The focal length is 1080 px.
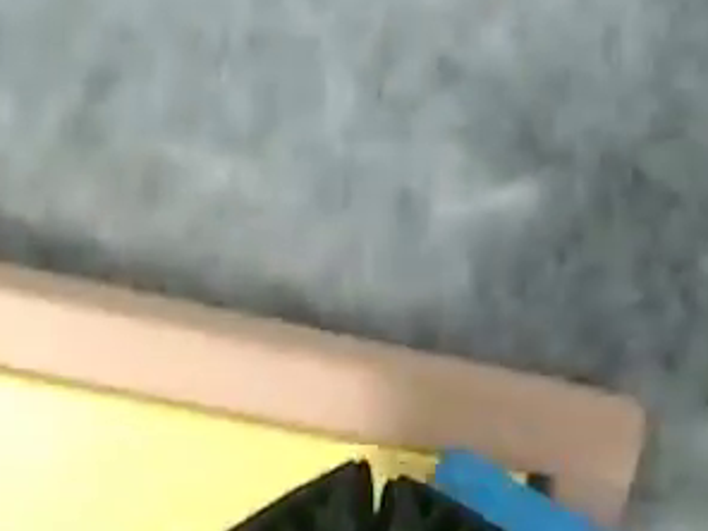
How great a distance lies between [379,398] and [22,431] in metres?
0.043

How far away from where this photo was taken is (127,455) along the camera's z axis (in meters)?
0.134

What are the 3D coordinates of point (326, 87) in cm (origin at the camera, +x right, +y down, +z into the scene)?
(-0.3, -2.1, 13.0)

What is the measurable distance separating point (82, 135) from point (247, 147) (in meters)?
0.020

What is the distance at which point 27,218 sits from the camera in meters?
0.137

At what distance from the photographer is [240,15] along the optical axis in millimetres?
129

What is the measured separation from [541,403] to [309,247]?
3.4 cm

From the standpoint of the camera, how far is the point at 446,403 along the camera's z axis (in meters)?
0.131

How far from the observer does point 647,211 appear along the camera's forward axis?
0.131 metres

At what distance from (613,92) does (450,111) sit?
0.063 feet

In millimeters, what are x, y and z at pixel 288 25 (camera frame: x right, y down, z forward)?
(-8, -28, 129)

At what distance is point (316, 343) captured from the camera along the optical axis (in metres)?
0.133

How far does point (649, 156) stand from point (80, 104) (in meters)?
0.068

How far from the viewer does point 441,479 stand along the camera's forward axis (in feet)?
0.426

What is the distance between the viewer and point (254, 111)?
132mm

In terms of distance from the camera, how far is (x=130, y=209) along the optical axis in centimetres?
13.6

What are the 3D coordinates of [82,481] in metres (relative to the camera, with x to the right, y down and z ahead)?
(-0.033, 0.027, 0.136)
